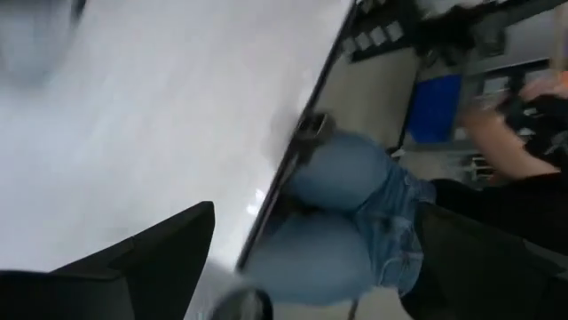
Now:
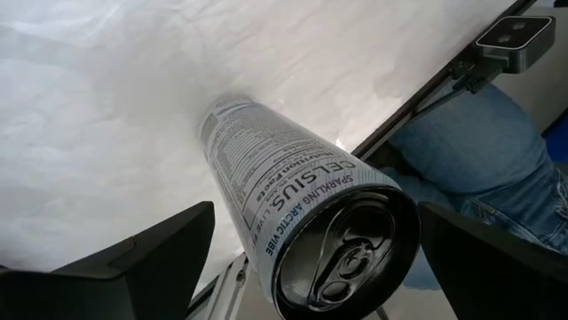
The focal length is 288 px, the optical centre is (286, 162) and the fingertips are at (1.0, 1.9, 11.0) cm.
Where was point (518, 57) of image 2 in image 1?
[320, 138]
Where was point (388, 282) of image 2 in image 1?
out of view
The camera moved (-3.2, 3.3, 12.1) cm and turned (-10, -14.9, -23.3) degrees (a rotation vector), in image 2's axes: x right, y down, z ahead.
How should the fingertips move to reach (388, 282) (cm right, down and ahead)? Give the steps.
Match in image 1: out of view, so can't triangulate
Depth ≈ 10.6 cm
Right of the camera = (x − centre x) × depth / focal length = (388 − 286) × 10.6 / 288 = 3.8 cm
Down from the camera = (y − centre y) × depth / focal length = (282 − 162) × 10.6 / 288 = 4.4 cm
From the fingertips = (right, down, depth) − fingertips = (3.8, 4.4, 10.6) − (1.0, 1.9, 11.0) = (2.8, 2.5, -0.4) cm
Between the fingers? no
